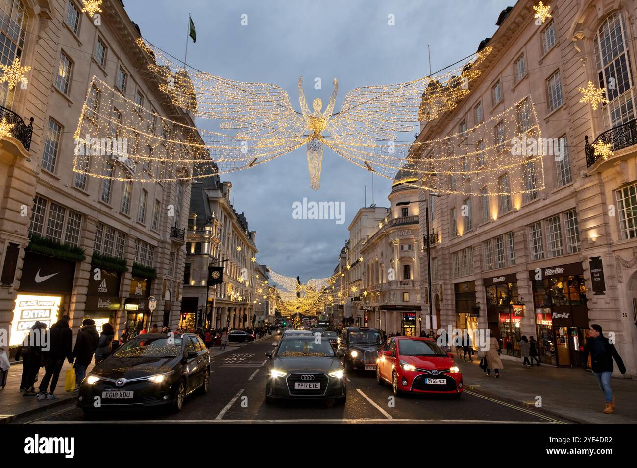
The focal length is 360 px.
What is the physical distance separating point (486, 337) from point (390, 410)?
17.8 metres

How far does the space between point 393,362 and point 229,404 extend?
483 cm

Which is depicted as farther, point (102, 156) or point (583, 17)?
point (102, 156)

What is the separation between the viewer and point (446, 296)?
31000 millimetres

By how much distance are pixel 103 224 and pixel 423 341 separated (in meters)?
19.7

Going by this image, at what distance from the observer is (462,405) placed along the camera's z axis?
9.00 m

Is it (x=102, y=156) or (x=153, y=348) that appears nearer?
(x=153, y=348)

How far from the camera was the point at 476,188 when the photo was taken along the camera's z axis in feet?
87.5

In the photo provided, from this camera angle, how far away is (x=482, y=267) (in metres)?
25.8

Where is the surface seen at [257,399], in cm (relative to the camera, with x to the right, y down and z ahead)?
(-153, 415, 895)

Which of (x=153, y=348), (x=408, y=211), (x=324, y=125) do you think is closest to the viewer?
(x=153, y=348)

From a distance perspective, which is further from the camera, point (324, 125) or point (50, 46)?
point (50, 46)

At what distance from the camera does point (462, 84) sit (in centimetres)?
2662

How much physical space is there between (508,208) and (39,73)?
25.6 meters

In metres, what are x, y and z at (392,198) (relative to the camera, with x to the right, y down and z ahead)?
(10.76, -5.25, 51.97)

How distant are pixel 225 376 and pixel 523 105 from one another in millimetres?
21878

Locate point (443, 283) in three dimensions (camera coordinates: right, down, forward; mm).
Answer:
(10966, 4313, 31203)

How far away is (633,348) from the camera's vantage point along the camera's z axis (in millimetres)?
13883

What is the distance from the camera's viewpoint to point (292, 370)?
26.4ft

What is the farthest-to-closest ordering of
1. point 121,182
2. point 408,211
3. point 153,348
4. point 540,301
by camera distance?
point 408,211 > point 121,182 > point 540,301 > point 153,348

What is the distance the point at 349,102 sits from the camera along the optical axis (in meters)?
11.9

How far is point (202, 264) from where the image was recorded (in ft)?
143
